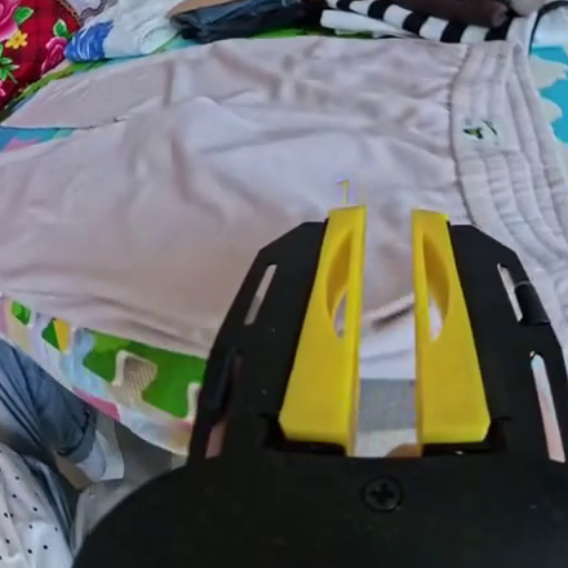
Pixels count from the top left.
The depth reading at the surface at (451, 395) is 6.4cm.
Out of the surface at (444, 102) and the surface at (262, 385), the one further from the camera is the surface at (444, 102).
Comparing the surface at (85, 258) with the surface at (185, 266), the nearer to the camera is the surface at (185, 266).
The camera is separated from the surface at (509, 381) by 6.1cm.
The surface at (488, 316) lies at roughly 7.2cm from the camera.
